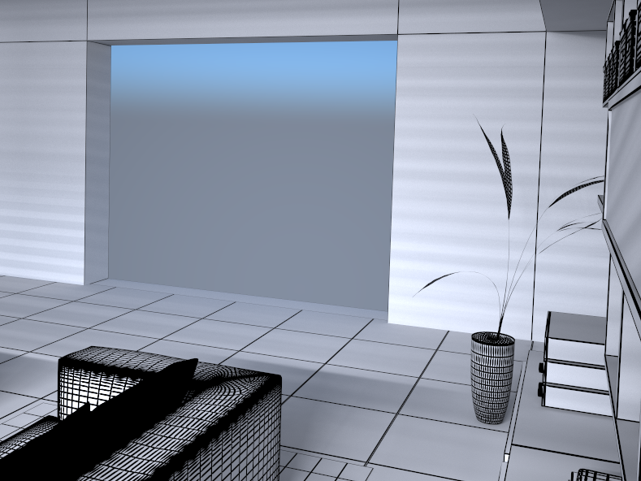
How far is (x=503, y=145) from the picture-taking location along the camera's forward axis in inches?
144

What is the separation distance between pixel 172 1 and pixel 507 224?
330 cm

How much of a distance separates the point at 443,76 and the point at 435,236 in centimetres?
119

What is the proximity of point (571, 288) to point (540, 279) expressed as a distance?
0.21m

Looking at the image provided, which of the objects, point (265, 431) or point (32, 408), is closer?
point (265, 431)

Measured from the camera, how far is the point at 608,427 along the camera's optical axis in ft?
8.76

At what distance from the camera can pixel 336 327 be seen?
217 inches

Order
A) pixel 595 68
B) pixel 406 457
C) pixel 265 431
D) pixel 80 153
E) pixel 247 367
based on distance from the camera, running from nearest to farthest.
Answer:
pixel 265 431, pixel 406 457, pixel 247 367, pixel 595 68, pixel 80 153

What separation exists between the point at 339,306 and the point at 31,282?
2.87 m

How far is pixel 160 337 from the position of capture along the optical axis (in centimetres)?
507

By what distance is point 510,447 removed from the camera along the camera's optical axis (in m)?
2.48

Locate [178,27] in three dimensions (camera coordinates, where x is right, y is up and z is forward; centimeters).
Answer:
(-121, 181, 591)

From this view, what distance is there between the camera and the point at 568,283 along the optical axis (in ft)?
17.0

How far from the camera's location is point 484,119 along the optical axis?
5.21 meters

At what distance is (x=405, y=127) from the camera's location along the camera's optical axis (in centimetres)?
541

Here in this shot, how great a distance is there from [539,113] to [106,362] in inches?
140

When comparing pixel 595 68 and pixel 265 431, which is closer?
pixel 265 431

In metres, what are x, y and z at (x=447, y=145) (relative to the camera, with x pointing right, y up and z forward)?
(0.94, 0.71, 5.32)

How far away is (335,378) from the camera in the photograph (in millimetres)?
4401

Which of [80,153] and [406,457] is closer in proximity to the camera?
[406,457]

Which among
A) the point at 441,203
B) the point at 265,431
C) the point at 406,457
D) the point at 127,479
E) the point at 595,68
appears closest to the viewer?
the point at 127,479

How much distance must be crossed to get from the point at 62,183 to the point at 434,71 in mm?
3531

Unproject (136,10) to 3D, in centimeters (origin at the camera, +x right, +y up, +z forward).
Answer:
(-160, 200, 602)
